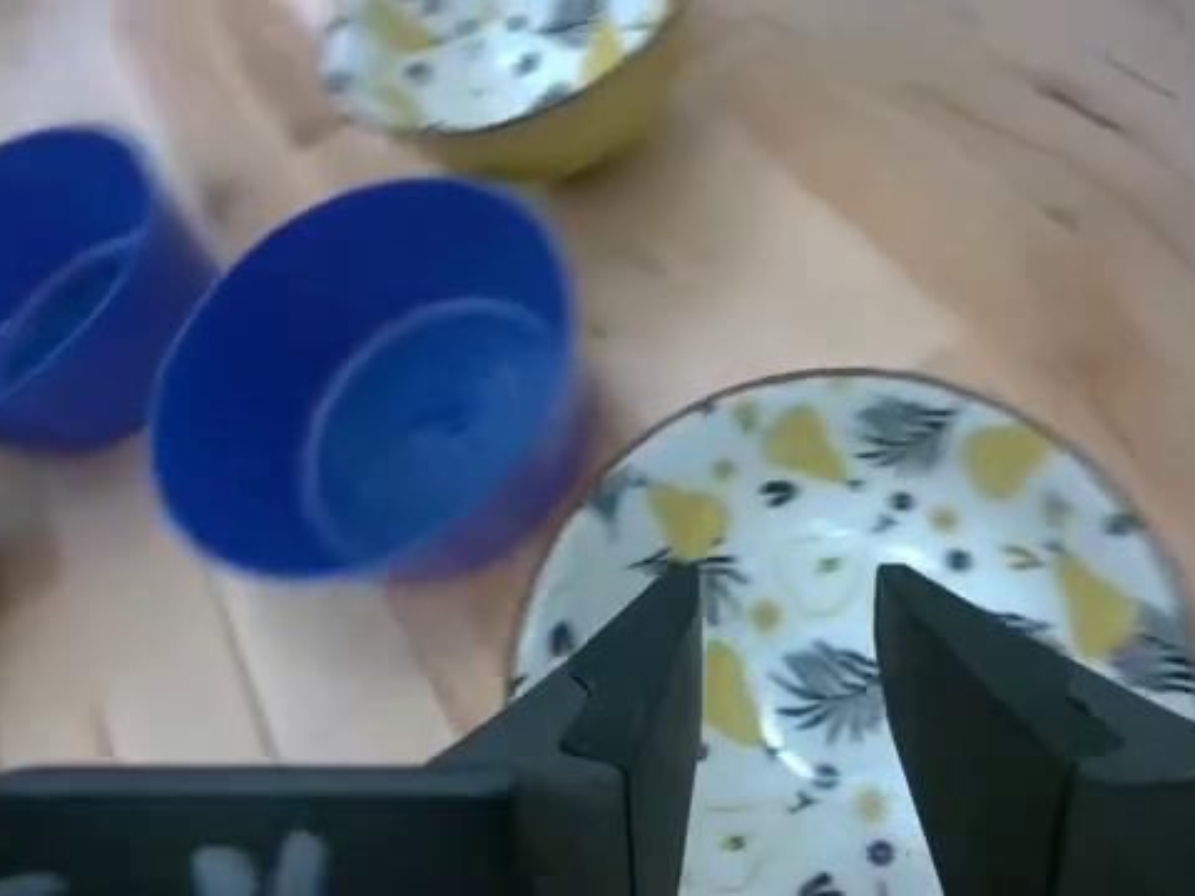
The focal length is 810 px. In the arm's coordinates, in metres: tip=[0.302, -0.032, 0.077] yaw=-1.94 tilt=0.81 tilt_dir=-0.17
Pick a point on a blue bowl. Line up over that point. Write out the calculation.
Blue bowl: pixel (63, 265)
Where the gripper would land: (831, 687)
Offset right in the picture ≈ -0.282 m
Offset up in the picture ≈ 0.165 m
Picture right, in the arm's axes = (cos(yaw), sin(yaw)) = (cos(-1.94), sin(-1.94)) = (-0.361, -0.933)
Picture up, in the arm's axes = (-sin(yaw), cos(yaw)) = (0.933, -0.361)
Move = offset right × picture right + offset up × picture up = -0.282 × (-0.361, -0.933) + 0.165 × (0.933, -0.361) = (0.256, 0.204) m
Target = tip + move = (0.302, -0.032) + (0.256, 0.204) = (0.558, 0.172) m
Length of the move = √(0.256² + 0.204²) = 0.327 m
Already lined up (within 0.02 m)? 0.327 ≥ 0.02, so no
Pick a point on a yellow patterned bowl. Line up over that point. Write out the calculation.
Yellow patterned bowl: pixel (521, 83)
Where the gripper would land: (831, 687)
Offset right in the picture ≈ -0.098 m
Offset up in the picture ≈ 0.215 m
Picture right, in the arm's axes = (cos(yaw), sin(yaw)) = (cos(-1.94), sin(-1.94)) = (-0.361, -0.933)
Picture up, in the arm's axes = (-sin(yaw), cos(yaw)) = (0.933, -0.361)
Move = offset right × picture right + offset up × picture up = -0.098 × (-0.361, -0.933) + 0.215 × (0.933, -0.361) = (0.236, 0.014) m
Target = tip + move = (0.302, -0.032) + (0.236, 0.014) = (0.538, -0.018) m
Length of the move = √(0.236² + 0.014²) = 0.236 m
Already lined up (within 0.02 m)? 0.236 ≥ 0.02, so no
